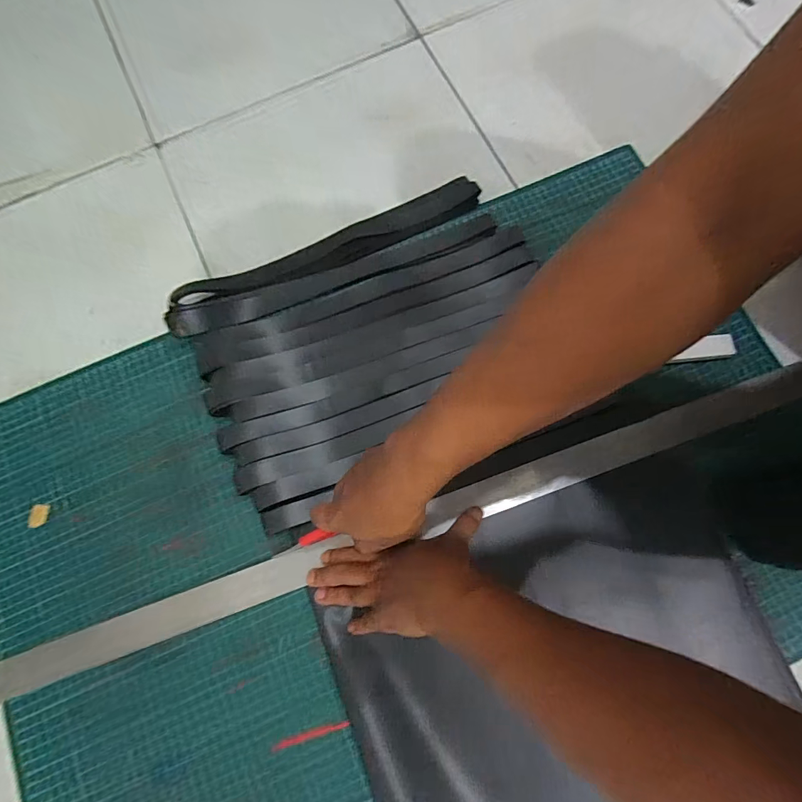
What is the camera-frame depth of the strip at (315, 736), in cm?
39.4
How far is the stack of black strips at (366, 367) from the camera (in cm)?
46.0
